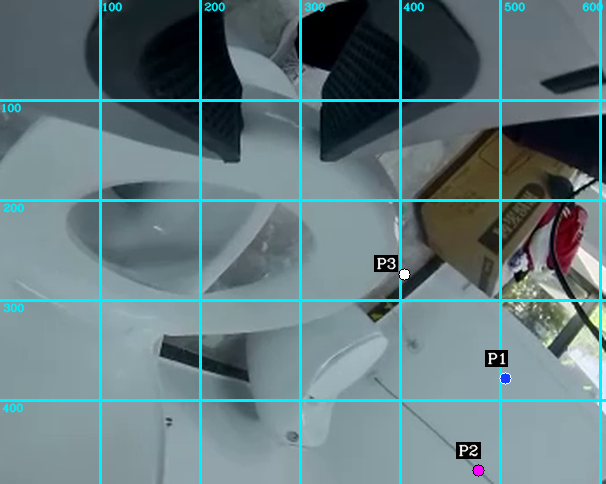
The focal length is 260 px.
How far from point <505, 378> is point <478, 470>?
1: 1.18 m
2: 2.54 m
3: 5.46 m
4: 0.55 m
4

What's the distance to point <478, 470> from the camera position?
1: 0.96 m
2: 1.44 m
1

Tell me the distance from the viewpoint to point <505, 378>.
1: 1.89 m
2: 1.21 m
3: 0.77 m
2

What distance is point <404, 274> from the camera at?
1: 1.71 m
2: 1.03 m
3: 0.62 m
1

